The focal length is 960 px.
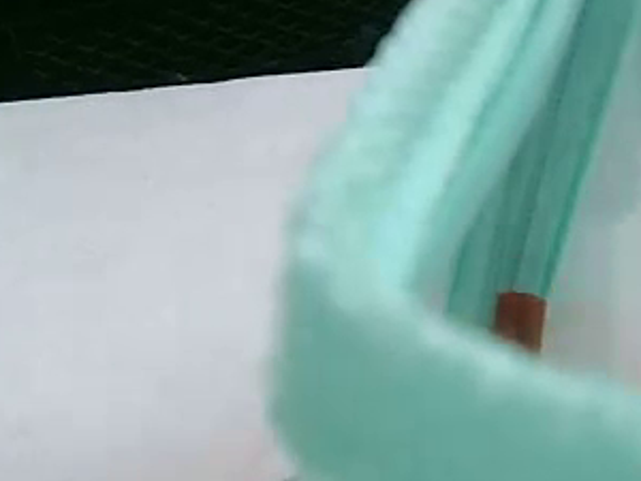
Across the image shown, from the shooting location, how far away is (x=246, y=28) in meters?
0.718

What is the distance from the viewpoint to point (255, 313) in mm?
347

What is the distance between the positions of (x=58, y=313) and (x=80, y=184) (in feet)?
0.252

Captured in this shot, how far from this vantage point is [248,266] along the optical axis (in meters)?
0.368

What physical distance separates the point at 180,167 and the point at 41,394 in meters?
0.131

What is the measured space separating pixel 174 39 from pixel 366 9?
5.60 inches

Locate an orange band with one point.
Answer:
(516, 315)

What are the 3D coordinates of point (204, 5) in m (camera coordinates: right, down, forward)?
(-0.081, -0.166, 0.707)

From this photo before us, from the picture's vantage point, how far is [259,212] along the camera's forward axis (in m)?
0.393

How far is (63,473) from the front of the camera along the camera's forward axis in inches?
11.58

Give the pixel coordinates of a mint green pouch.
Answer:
(586, 424)

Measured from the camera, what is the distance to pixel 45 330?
1.122ft

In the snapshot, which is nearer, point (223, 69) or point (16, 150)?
point (16, 150)

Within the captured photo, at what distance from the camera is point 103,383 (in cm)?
32.2

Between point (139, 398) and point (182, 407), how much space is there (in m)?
0.014

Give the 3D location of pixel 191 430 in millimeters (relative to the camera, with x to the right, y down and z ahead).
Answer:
(-40, 60, 306)

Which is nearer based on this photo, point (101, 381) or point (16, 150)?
point (101, 381)

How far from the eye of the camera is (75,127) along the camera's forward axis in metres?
0.440

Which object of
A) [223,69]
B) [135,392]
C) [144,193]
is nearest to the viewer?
[135,392]
